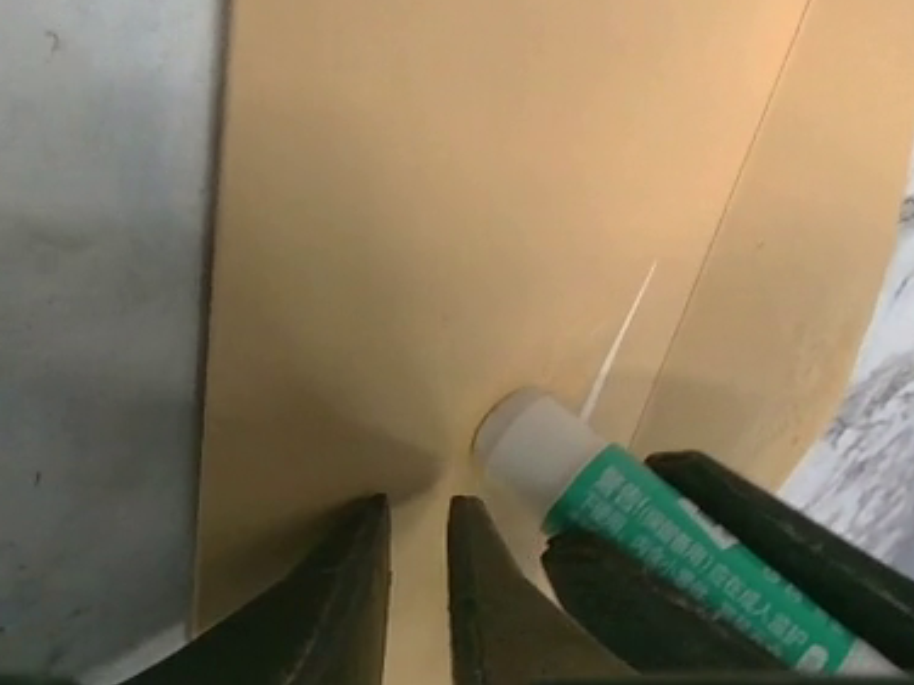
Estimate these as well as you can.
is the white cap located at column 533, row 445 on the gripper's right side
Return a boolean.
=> True
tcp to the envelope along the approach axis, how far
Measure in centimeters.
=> 3.1 cm.
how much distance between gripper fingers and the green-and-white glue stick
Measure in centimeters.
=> 2.8 cm.
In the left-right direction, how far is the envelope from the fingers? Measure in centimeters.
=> 2.2 cm to the right.
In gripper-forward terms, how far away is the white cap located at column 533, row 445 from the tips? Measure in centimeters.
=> 1.2 cm.
